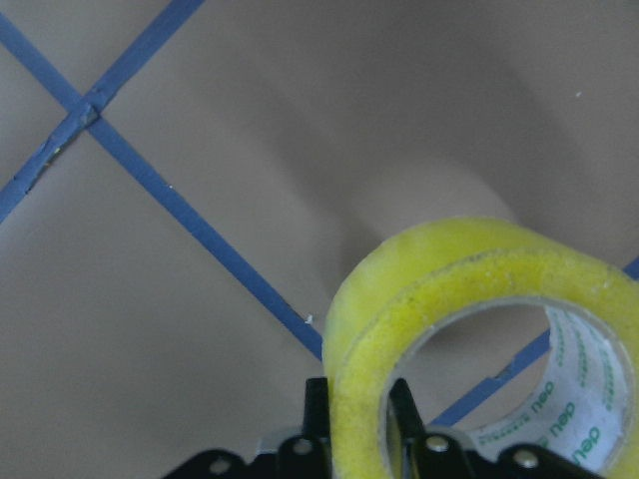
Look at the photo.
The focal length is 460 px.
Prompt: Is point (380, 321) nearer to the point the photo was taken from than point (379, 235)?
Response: yes

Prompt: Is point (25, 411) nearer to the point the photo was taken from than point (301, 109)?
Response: no

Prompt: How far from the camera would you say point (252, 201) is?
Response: It's roughly 0.225 m from the lens.

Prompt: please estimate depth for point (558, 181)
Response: Somewhere near 0.223 m.

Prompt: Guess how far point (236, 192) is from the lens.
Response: The depth is 0.223 m.

